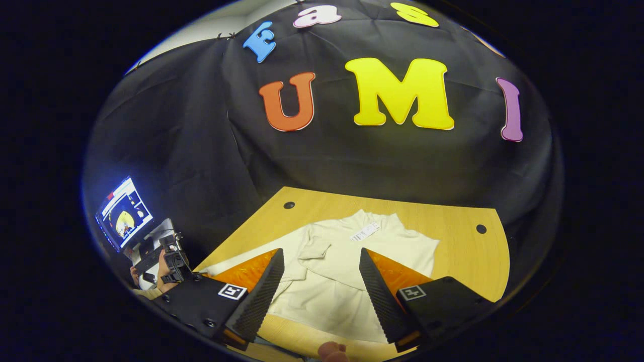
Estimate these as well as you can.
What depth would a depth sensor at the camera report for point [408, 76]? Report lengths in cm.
35.7 centimeters.
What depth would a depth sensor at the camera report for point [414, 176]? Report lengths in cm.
57.1 centimeters.
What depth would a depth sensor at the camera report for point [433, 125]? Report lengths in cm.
42.1 centimeters.
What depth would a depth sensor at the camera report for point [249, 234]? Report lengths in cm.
61.4 centimeters.
